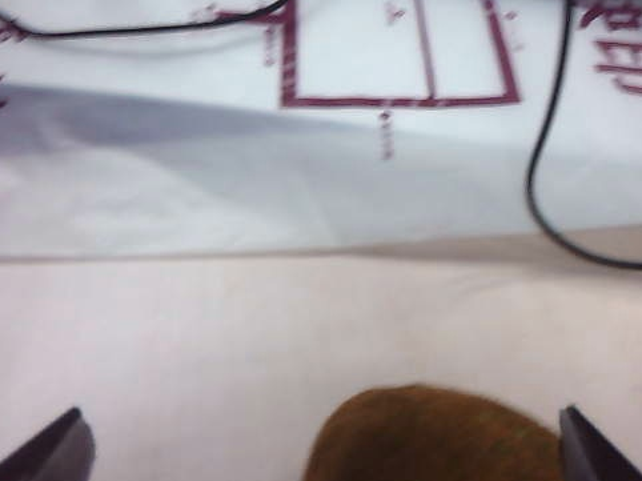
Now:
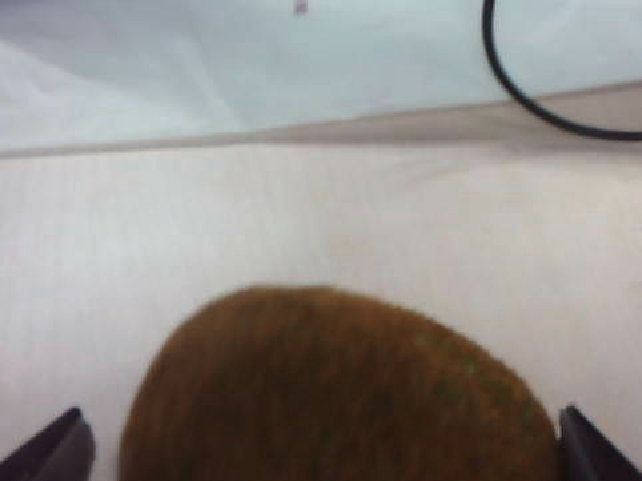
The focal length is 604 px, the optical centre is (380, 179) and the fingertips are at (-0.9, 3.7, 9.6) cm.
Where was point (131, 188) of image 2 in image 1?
[252, 288]
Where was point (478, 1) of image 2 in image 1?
[523, 157]
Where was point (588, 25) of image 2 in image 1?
[603, 180]
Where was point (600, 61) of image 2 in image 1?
[611, 208]
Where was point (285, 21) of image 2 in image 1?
[376, 165]
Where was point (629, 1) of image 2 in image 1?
[635, 162]
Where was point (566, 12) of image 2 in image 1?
[586, 169]
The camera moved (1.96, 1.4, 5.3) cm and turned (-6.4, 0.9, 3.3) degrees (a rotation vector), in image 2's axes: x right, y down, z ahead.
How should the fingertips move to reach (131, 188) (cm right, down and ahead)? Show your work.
Same point in image 1: (252, 288)
Lens distortion: small
With the camera's turn undone = (252, 288) rotated by (6.4, -0.9, -3.3) degrees = (248, 227)
Disparity in x = 248 - 131 = 117 px
Pixels from centre = 248 - 380 = -132 px
Depth = (focal length * move right - pixels from centre * move ahead) / disparity = (604 * 1.96 - (-132) * 5.3) / 117 = (1183.84 - (-699.6)) / 117 = 1883.44 / 117 = 16.1 cm
Right of the camera = (x - centre x) * depth / focal length = (131 - 380) * 16.1 / 604 = -6.6 cm
Down from the camera = (y - centre y) * depth / focal length = (188 - 179) * 16.1 / 604 = 0.2 cm
Offset = (right, down, depth) - fingertips = (-6.6, 0.2, 16.1) - (-0.9, 3.7, 9.6) = (-5.7, -3.5, 6.5) cm
Between the fingers? no
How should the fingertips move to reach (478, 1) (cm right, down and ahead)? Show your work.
Same point in image 1: (523, 157)
Lens distortion: small
With the camera's turn undone = (523, 157) rotated by (6.4, -0.9, -3.3) degrees = (511, 81)
Disparity in y = 81 - 1 = 80 px
Pixels from centre = 81 - 179 = -98 px
Depth = (focal length * move down - pixels from centre * move ahead) / disparity = (604 * 1.4 - (-98) * 5.3) / 80 = (845.6 - (-519.4)) / 80 = 1365 / 80 = 17.1 cm
Right of the camera = (x - centre x) * depth / focal length = (478 - 380) * 17.1 / 604 = 2.8 cm
Down from the camera = (y - centre y) * depth / focal length = (1 - 179) * 17.1 / 604 = -5.0 cm
Offset = (right, down, depth) - fingertips = (2.8, -5.0, 17.1) - (-0.9, 3.7, 9.6) = (3.7, -8.7, 7.5) cm
Between the fingers? no
